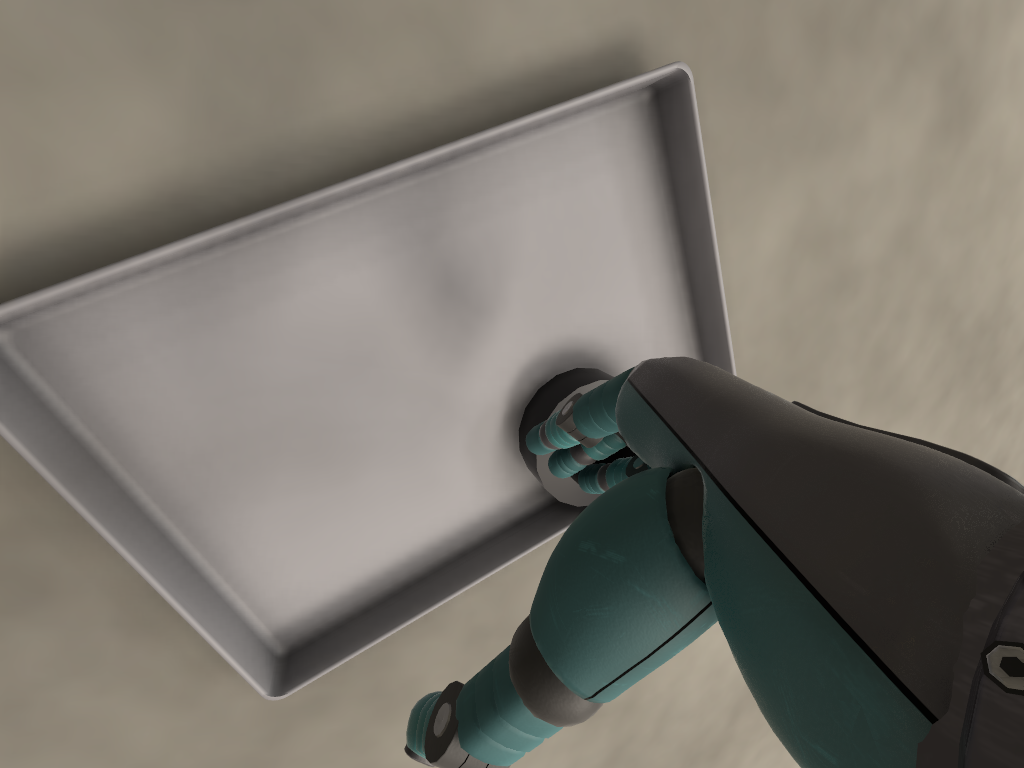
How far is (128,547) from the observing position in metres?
0.204

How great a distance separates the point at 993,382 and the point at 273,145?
2.444 ft

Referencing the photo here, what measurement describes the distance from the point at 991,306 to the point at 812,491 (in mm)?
623

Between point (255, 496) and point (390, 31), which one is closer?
point (390, 31)

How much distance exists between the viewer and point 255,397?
23.1 centimetres

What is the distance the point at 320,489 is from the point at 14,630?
16.3 cm

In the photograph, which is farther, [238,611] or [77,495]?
[238,611]

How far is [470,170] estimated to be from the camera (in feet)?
0.777

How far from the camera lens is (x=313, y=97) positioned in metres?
0.207

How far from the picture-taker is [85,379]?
204 mm

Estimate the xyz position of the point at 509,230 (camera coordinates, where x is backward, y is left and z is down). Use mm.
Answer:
(-254, 1, -90)

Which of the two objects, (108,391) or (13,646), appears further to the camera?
(13,646)

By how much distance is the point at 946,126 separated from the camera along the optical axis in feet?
1.182

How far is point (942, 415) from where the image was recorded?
487 mm

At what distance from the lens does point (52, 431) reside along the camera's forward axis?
19.5 centimetres

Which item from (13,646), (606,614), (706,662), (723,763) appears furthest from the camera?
(723,763)

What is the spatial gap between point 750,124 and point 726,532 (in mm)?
331

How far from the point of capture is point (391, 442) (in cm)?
26.5

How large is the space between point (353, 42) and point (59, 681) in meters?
0.373

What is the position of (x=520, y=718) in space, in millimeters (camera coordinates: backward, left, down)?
(-92, -2, 70)

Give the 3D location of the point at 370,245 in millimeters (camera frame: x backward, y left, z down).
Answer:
(-230, 75, -73)

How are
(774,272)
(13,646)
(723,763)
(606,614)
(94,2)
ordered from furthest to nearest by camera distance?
(723,763), (774,272), (13,646), (94,2), (606,614)

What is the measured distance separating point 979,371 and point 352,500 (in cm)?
66.6
